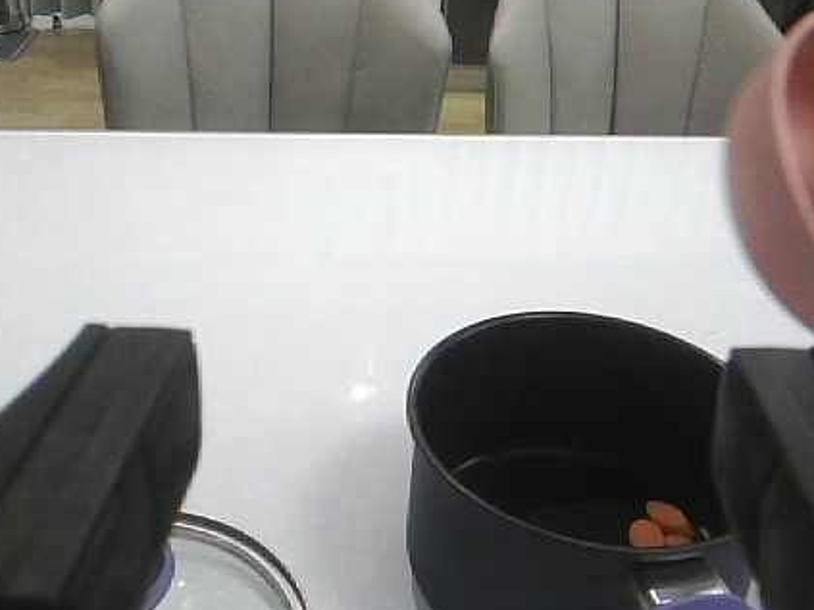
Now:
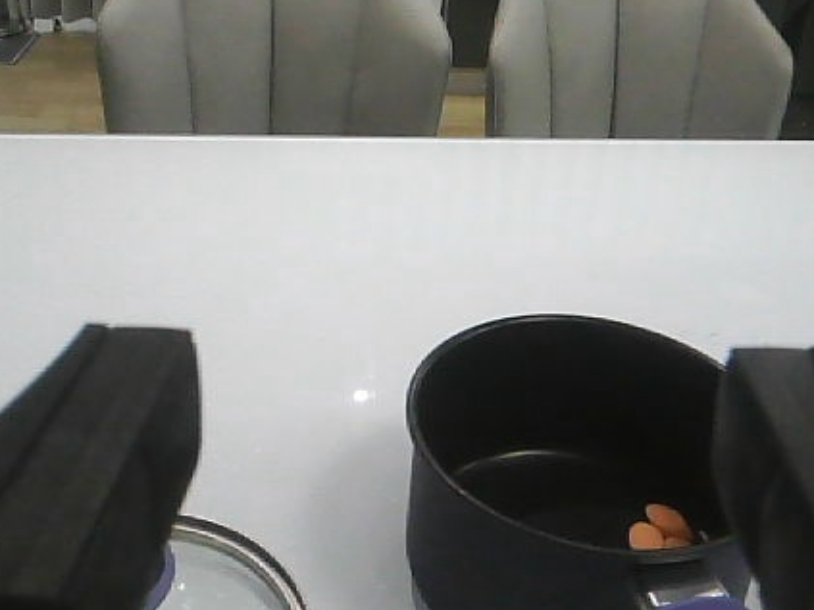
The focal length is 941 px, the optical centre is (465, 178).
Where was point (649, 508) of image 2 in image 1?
[650, 506]
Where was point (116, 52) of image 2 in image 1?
[115, 49]
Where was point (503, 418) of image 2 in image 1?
[503, 415]
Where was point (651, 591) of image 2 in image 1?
[652, 589]
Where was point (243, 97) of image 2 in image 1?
[242, 94]
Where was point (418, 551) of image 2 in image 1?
[419, 549]
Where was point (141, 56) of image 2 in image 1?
[140, 53]
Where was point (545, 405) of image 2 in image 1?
[546, 402]
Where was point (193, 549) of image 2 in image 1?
[193, 546]
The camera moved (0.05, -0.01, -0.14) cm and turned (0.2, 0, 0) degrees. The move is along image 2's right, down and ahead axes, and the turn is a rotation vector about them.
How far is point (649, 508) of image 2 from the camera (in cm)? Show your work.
Match in image 1: (650, 506)
Lens distortion: small
With the camera's turn undone = (650, 506) rotated by (-0.2, 0, 0) degrees = (650, 510)
Shift in y = 510 - 508 = 2 px, too small to triangulate
Depth by eye ≈ 48.5 cm
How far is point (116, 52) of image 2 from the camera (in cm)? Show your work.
Match in image 1: (115, 49)
Lens distortion: small
With the camera's turn undone = (115, 49) rotated by (-0.2, 0, 0) degrees = (115, 52)
Shift in x = 115 - 116 = -1 px, too small to triangulate
Depth by eye ≈ 122.4 cm
